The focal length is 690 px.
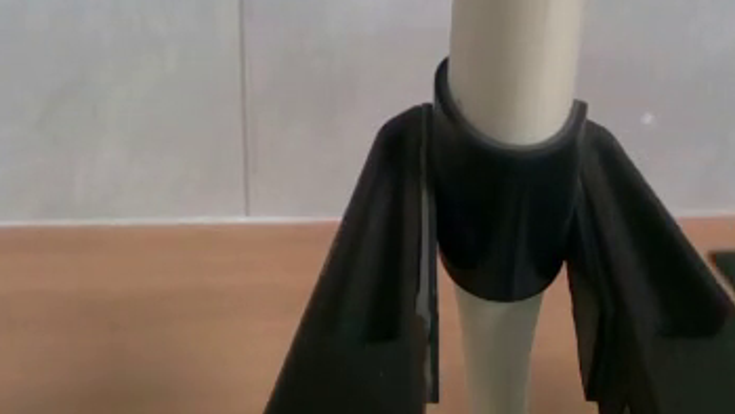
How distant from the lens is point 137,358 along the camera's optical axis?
591mm

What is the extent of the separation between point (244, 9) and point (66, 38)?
0.164 m

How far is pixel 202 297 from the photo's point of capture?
655 millimetres

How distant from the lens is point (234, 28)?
2.191 ft

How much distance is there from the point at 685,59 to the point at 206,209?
0.529m

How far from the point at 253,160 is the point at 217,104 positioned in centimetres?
7.2

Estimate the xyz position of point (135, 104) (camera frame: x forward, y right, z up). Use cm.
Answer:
(70.8, -22.8, 10.3)

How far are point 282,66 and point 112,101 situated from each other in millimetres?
169

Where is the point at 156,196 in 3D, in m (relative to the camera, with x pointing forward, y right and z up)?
(0.751, -0.218, 0.012)

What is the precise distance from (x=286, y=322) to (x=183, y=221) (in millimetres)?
187

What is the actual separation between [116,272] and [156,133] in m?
0.150

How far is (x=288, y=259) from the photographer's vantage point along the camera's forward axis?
713 mm

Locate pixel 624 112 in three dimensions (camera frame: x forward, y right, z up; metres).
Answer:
(0.691, 0.269, 0.099)

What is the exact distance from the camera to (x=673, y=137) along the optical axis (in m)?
0.716

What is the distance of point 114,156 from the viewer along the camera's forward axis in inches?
28.99

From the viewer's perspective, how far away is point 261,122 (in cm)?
74.0

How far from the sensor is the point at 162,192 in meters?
0.750

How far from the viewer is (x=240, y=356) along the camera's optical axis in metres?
0.603
